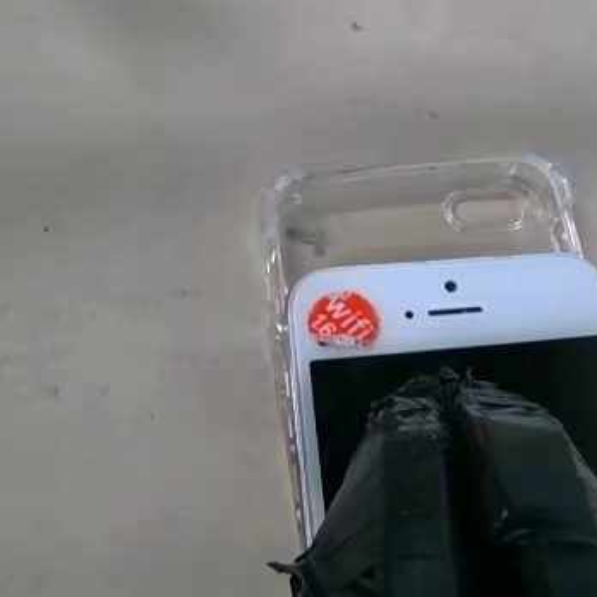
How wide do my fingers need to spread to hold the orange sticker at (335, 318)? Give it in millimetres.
It's about 12 mm across.
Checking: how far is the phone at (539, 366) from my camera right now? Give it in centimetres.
The camera is 11.5 cm from the phone at (539, 366).
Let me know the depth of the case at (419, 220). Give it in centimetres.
About 12.9 cm from the camera.
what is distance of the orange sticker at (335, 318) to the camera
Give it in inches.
About 4.4 in.
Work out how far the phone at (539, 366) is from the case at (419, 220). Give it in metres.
Straight line: 0.036 m.
